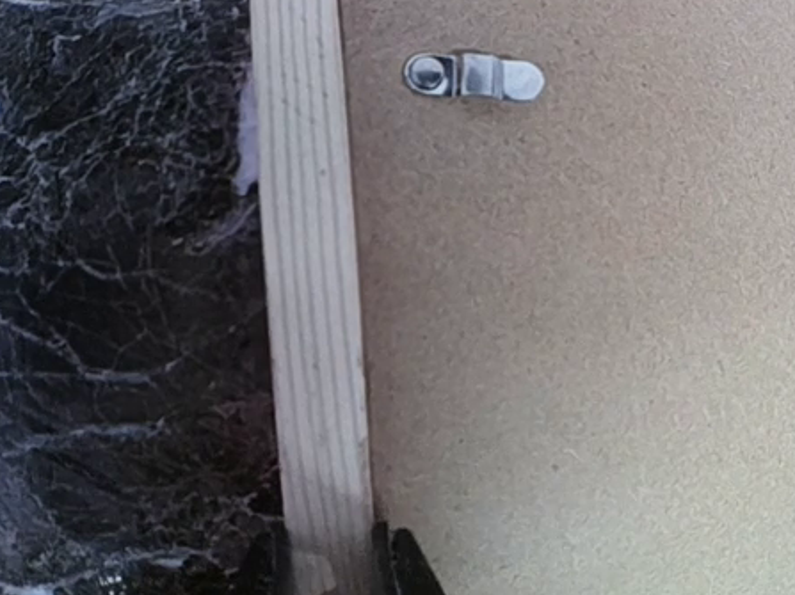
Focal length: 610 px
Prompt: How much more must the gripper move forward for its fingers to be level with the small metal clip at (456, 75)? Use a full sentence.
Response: Depth-wise, along the approach, the small metal clip at (456, 75) lies in front of the fingers by 5 cm.

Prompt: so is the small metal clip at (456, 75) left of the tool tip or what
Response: no

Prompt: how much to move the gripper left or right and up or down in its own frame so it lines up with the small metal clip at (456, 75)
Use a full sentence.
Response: The alignment correction needed for the small metal clip at (456, 75) in the gripper's own frame is 2 cm to the right and 7 cm up.

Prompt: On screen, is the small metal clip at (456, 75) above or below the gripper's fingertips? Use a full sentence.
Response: In the photo, the small metal clip at (456, 75) is above the gripper's fingertips.

